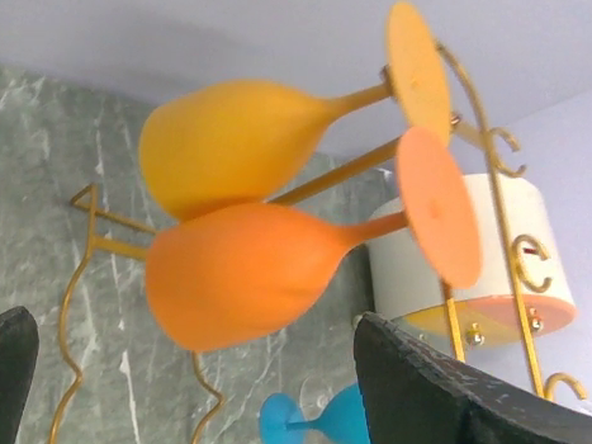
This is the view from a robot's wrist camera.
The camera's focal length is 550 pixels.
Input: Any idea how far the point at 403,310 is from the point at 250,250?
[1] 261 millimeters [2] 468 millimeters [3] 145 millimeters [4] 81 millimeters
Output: 2
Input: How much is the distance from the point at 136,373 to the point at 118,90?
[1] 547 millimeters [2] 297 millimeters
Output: 2
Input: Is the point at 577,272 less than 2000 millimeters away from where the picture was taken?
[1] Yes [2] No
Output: 1
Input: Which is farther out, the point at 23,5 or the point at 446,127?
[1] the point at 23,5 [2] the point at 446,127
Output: 1
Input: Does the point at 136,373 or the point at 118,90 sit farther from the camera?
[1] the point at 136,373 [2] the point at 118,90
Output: 2
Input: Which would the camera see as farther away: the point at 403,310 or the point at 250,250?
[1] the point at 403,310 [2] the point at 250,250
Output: 1
